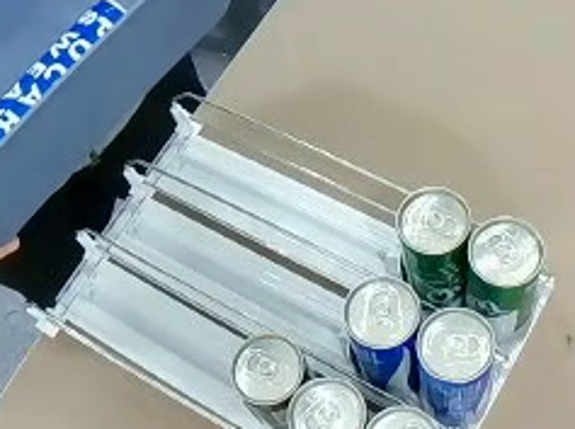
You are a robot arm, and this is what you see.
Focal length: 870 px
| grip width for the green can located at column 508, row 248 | 4.4 cm |
